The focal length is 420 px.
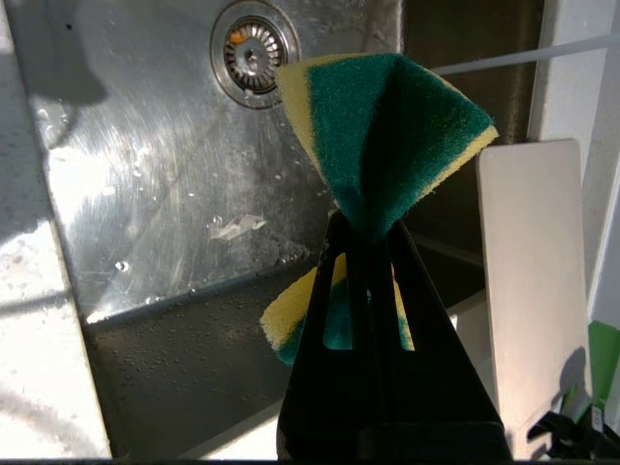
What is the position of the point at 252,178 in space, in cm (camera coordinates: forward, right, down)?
(51.9, -6.9, -6.5)

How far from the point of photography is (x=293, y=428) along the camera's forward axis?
0.234 ft

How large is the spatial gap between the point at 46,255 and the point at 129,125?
24.6 centimetres

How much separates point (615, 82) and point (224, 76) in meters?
0.508

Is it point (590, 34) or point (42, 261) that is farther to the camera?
point (590, 34)

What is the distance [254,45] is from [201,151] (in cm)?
13.7

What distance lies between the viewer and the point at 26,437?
22.3 centimetres

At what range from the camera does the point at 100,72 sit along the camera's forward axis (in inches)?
15.56

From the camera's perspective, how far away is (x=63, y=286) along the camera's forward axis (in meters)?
0.217

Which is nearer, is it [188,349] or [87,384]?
[87,384]

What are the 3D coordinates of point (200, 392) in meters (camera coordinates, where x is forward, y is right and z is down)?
(0.358, -0.091, 0.135)

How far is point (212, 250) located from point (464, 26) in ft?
1.384

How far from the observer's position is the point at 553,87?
486mm

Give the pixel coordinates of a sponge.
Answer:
(379, 129)

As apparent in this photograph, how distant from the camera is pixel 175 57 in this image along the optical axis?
434 millimetres

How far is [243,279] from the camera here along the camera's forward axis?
1.758ft

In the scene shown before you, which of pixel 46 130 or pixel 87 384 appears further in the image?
pixel 46 130

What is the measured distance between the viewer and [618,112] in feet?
1.808
